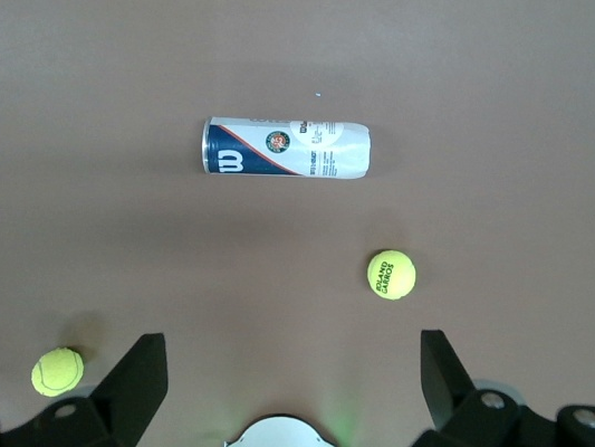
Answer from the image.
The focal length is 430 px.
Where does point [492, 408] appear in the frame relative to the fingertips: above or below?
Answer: Below
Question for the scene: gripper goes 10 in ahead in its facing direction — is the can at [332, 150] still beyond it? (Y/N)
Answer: Y
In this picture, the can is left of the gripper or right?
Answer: Right
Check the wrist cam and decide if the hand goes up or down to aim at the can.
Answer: Up
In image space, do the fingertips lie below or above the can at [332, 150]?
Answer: Below
